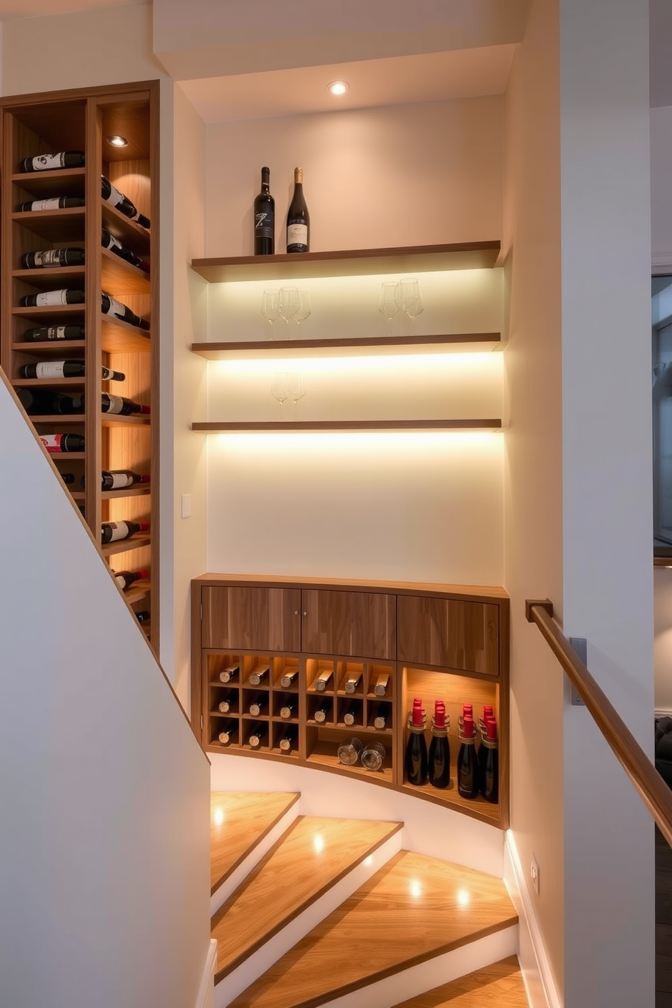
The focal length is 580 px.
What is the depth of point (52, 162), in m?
2.289
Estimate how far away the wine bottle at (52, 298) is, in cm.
225.4
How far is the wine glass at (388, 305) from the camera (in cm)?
240.4
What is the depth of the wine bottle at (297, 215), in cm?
250.8
